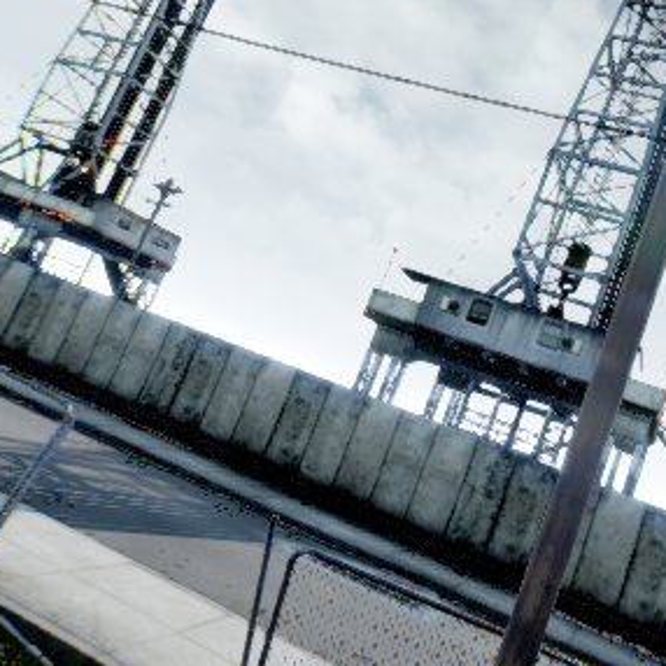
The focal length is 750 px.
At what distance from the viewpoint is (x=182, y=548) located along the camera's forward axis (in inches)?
574

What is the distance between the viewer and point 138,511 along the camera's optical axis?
52.8 ft

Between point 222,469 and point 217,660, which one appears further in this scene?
point 222,469

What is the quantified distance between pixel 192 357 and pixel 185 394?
120cm

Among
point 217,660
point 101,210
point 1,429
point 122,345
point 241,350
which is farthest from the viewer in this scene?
point 101,210

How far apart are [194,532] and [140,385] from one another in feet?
35.2

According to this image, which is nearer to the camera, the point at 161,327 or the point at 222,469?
the point at 222,469

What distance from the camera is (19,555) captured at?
36.2 feet

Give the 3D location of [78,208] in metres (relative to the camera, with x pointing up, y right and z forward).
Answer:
(6.57, -12.57, 40.93)

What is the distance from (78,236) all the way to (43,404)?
23.9 meters

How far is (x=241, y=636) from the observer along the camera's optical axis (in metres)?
10.7

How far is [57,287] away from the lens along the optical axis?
2812 centimetres

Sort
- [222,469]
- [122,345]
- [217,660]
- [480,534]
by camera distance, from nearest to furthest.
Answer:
[217,660], [480,534], [222,469], [122,345]

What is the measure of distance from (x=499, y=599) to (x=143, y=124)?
4033 centimetres

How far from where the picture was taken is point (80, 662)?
29.0 feet

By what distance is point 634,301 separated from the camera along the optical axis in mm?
4239

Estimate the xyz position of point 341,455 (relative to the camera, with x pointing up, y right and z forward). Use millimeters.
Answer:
(-3538, 454, 22633)

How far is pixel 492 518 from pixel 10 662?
14713 millimetres

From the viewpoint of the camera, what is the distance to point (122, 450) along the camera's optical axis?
21.6 m

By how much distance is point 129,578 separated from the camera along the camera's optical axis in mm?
11498

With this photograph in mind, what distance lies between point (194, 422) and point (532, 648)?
70.0ft

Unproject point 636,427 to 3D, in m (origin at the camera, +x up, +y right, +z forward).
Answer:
(-3.17, 10.28, 23.88)

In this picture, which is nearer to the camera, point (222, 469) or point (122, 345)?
point (222, 469)
